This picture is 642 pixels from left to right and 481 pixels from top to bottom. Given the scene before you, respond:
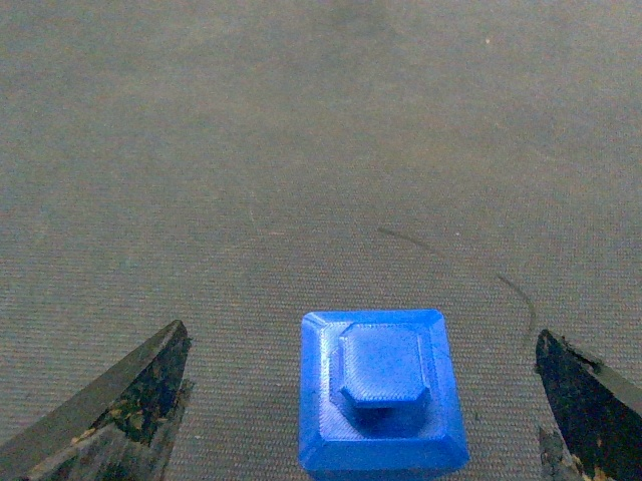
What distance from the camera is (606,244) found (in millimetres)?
233

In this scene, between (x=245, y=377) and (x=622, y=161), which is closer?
(x=245, y=377)

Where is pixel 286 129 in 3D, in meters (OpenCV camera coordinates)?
(-0.033, -0.091, 0.304)

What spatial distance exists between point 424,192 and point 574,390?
0.187m

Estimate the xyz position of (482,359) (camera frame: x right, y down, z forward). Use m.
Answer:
(0.072, 0.052, 0.194)

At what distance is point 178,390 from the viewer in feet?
0.303

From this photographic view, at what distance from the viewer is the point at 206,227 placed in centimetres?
24.7

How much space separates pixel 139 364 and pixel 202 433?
11.3cm

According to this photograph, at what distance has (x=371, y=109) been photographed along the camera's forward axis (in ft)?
1.040

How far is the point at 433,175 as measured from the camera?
0.885 feet

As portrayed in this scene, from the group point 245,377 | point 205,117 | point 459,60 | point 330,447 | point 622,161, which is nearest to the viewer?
point 330,447

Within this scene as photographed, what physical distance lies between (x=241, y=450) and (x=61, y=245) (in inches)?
6.54

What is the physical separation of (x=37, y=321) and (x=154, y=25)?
340 millimetres

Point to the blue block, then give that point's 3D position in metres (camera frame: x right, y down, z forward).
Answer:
(379, 394), at (0.012, 0.035, 0.098)

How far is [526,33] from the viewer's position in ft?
1.284

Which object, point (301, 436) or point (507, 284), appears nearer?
point (301, 436)

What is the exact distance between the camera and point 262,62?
1.198ft

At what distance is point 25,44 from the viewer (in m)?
0.395
